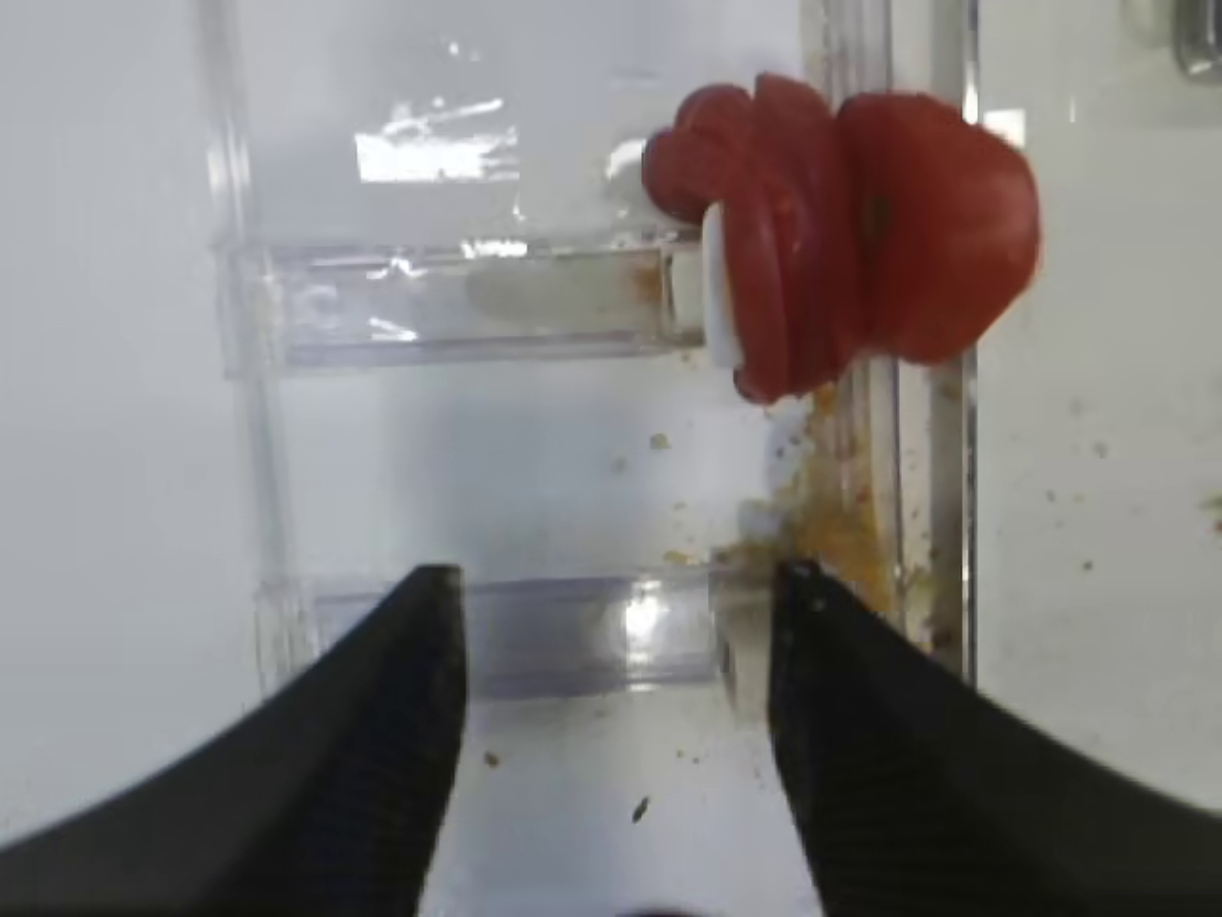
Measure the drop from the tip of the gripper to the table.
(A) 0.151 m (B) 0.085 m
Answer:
(A) 0.151 m
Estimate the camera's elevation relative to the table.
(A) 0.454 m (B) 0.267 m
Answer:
(B) 0.267 m
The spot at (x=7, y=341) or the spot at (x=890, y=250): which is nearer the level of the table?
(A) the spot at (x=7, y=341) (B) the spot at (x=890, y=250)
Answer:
(A) the spot at (x=7, y=341)
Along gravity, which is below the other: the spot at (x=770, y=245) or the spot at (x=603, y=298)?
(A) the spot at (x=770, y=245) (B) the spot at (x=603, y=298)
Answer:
(B) the spot at (x=603, y=298)
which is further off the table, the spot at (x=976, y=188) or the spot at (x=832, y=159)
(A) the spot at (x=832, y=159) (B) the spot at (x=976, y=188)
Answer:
(B) the spot at (x=976, y=188)
